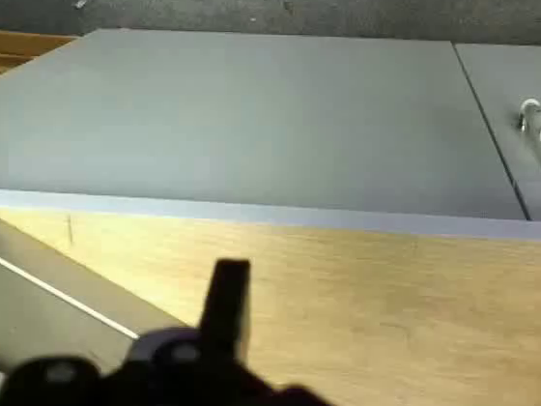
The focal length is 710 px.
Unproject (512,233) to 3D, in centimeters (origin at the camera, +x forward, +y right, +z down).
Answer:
(43.5, 15.0, 1.9)

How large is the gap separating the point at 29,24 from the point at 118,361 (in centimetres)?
103.2

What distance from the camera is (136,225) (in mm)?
459

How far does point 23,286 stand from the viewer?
0.421 meters

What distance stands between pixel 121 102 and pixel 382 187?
1.017ft

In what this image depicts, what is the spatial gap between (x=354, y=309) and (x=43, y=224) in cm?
21.0

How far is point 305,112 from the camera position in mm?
725

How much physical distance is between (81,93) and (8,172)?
246 mm

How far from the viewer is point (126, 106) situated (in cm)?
72.0

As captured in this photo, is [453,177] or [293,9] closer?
[453,177]

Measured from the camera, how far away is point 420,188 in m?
0.550

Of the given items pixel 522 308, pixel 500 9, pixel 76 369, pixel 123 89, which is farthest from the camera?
pixel 500 9

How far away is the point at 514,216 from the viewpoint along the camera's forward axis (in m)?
0.502

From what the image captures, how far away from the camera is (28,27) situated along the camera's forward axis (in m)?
1.300

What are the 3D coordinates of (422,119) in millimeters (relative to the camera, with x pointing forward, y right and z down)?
(723, 156, -85)

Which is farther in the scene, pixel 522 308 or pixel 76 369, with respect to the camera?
pixel 522 308

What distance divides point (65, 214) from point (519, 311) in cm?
30.0

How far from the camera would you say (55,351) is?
1.290ft

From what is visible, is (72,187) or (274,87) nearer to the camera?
(72,187)

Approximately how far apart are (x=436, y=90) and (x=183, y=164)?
38.9cm

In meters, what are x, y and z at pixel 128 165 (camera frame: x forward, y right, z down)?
(0.561, -0.111, -0.029)

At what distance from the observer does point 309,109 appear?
0.733 metres

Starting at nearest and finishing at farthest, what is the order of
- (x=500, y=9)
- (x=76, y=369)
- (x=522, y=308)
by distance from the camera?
(x=76, y=369), (x=522, y=308), (x=500, y=9)
